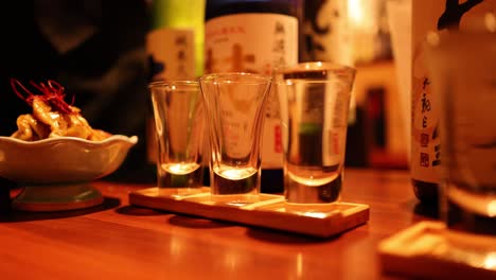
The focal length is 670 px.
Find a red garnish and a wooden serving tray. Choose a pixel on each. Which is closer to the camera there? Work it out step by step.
Red garnish: at (47, 94), depth ≈ 55.2 cm
Wooden serving tray: at (259, 212), depth ≈ 45.0 cm
Compare the depths: 45.0 < 55.2
Closer to the camera: wooden serving tray
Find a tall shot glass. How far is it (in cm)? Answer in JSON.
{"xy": [314, 129], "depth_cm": 45.4}
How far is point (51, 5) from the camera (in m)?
0.756
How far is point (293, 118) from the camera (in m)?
0.457
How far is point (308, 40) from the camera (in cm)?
70.5
